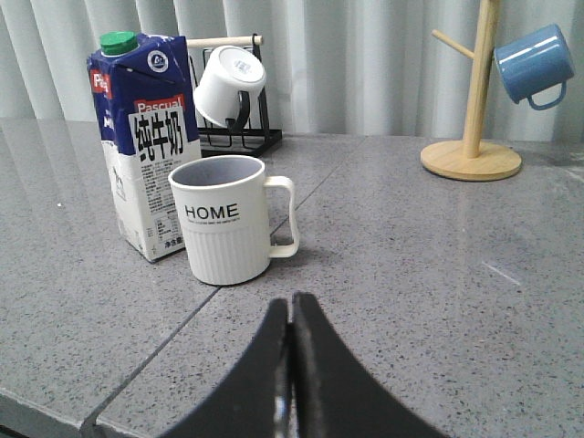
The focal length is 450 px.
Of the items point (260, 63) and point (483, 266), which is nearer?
point (483, 266)

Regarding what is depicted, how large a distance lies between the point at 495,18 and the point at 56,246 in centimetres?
55.9

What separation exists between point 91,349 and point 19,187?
1.402ft

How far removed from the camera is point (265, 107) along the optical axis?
0.724 m

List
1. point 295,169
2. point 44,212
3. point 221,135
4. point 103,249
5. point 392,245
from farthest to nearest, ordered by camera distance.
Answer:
point 221,135 > point 295,169 > point 44,212 > point 103,249 > point 392,245

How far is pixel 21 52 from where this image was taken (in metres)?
1.017

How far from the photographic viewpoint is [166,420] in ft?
0.902

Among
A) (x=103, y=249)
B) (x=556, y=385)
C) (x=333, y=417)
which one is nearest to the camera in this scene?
(x=333, y=417)

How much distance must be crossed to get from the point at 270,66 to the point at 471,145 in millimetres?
374

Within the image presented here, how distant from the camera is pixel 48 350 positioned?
1.112 feet

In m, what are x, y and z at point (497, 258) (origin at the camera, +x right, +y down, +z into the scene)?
(0.188, 0.045, 0.408)

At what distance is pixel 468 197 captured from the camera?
527 mm

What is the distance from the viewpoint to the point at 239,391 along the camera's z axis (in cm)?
7.2

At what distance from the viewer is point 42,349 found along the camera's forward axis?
0.342 metres

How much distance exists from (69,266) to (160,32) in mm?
576

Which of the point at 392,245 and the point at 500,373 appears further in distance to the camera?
the point at 392,245

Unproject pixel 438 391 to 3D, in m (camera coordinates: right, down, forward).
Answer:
(0.092, 0.113, 0.280)

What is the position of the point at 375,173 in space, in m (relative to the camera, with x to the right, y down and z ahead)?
(0.118, -0.048, 0.616)

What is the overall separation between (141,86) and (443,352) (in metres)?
0.314

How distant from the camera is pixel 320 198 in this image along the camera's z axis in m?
0.554

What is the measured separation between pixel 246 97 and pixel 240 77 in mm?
28

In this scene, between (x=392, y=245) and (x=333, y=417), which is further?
(x=392, y=245)

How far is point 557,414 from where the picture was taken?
0.851 feet
